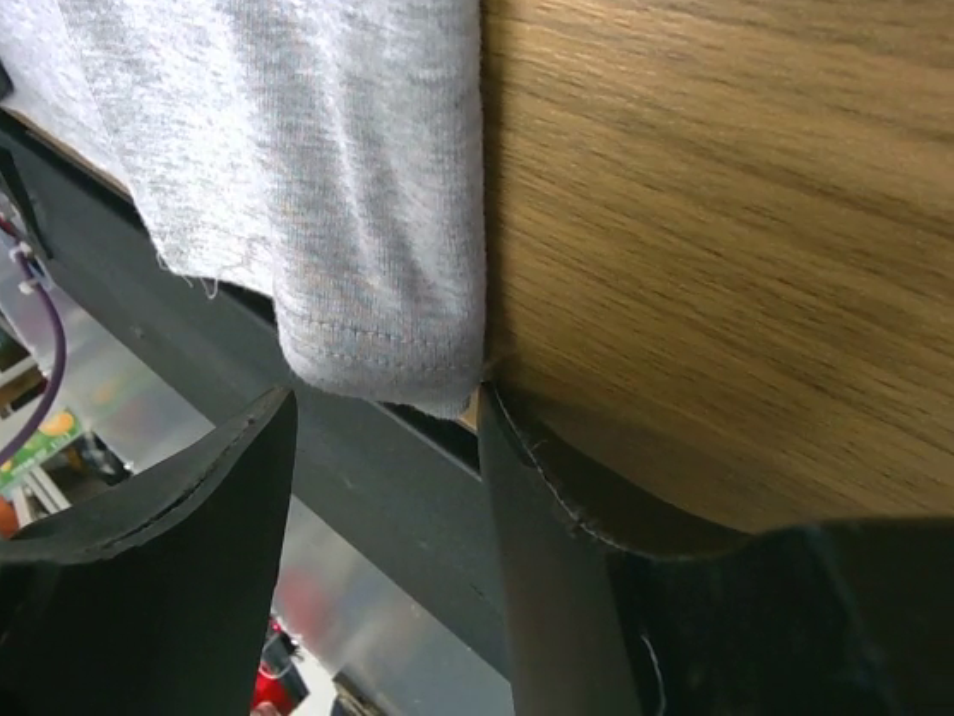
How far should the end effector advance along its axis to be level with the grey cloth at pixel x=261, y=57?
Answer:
Approximately 2.2 cm.
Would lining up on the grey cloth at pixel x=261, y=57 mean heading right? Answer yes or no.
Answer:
no
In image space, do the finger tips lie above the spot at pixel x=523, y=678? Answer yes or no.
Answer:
Yes.
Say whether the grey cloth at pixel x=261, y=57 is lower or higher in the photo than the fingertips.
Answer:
Higher.
